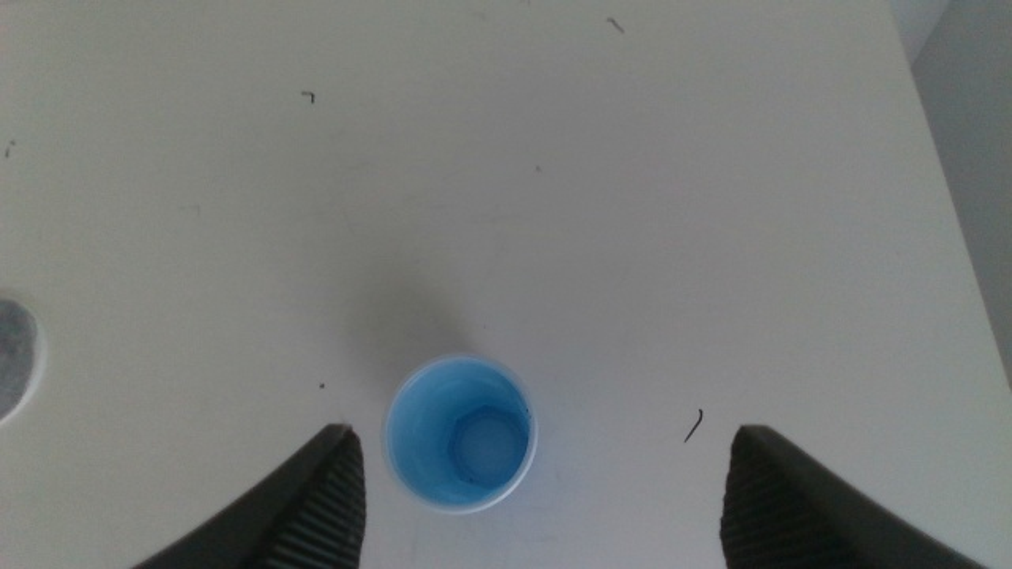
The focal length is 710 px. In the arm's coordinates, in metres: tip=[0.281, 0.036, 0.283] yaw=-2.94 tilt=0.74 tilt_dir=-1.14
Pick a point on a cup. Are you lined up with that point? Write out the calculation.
Cup: at (460, 435)
Where the gripper would land if it went straight down: (625, 532)
Offset right in the picture ≈ -0.086 m
Offset up in the picture ≈ 0.049 m
Picture right, in the arm's axes = (cos(yaw), sin(yaw)) = (cos(-2.94), sin(-2.94)) = (-0.980, -0.200)
Picture up, in the arm's axes = (-sin(yaw), cos(yaw)) = (0.200, -0.980)
Move = offset right · picture right + offset up · picture up = -0.086 · (-0.980, -0.200) + 0.049 · (0.200, -0.980) = (0.094, -0.031) m
Goal = tip + move = (0.281, 0.036) + (0.094, -0.031) = (0.375, 0.005) m
Distance to move = √(0.094² + (-0.031)²) = 0.099 m
Lined up (within 0.02 m)? 0.099 ≥ 0.02, so no
